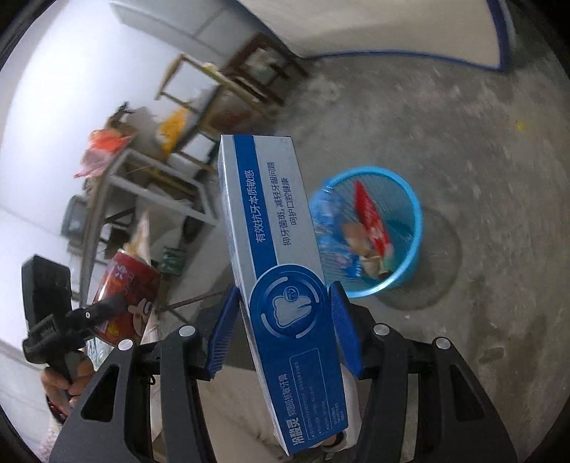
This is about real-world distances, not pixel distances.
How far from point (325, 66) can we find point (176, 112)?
143.7cm

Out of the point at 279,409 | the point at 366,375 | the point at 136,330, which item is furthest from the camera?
the point at 136,330

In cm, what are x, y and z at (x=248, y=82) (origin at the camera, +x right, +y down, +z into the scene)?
(-19.6, -87.4, 101.5)

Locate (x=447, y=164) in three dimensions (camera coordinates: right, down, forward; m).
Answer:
(0.454, -0.199, 0.457)

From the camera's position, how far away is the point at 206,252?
125.3 cm

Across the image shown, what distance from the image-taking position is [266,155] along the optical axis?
125 millimetres

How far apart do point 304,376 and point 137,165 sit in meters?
2.030

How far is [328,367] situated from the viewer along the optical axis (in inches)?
4.21

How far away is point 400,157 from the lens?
1.879 feet

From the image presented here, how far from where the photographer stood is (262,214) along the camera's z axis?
0.117 m

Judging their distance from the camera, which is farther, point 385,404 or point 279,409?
point 279,409

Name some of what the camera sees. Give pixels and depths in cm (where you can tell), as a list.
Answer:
- blue box (274,249): 11.4 cm
- bin (410,214)

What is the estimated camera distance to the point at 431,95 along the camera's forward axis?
51.9 centimetres

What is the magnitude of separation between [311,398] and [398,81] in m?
1.008

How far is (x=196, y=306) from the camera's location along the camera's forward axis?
113.4 cm

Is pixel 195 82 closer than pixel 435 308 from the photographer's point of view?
No

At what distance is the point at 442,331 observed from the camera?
363 millimetres

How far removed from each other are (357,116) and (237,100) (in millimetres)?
836
